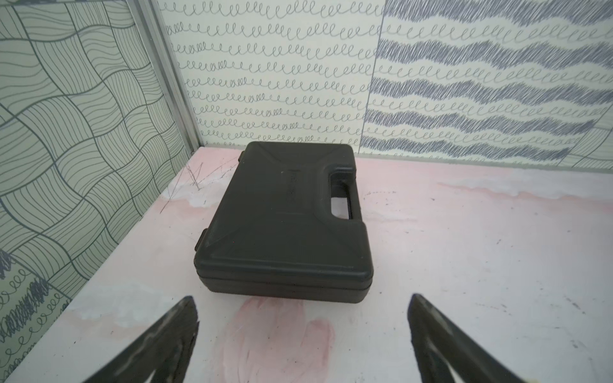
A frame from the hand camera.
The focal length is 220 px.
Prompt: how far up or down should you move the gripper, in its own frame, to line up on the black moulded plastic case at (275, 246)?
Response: Down: 6.7 cm.

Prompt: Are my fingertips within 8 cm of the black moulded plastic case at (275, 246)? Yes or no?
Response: No.

